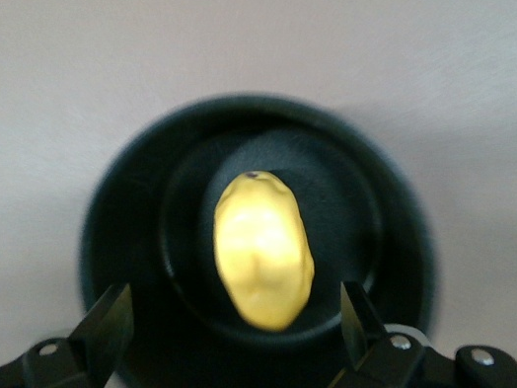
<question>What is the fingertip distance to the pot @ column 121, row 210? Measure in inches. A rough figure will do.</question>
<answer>3 inches.</answer>
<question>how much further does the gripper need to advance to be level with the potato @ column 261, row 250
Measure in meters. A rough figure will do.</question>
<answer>0.03 meters.</answer>
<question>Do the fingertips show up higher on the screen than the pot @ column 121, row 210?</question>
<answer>No.</answer>
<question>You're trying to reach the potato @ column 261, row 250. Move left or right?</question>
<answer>Right.</answer>
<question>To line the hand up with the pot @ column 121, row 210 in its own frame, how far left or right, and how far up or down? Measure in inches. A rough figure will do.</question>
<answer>Left by 3 inches / up by 1 inch.</answer>
